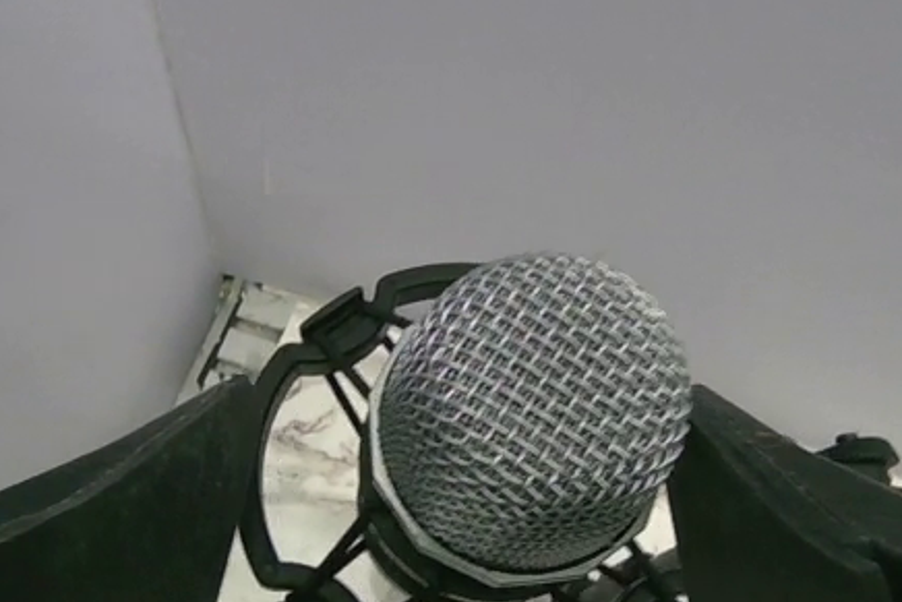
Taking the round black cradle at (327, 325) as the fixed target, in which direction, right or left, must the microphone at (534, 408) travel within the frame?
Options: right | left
left
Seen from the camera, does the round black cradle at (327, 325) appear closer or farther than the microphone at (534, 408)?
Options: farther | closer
farther
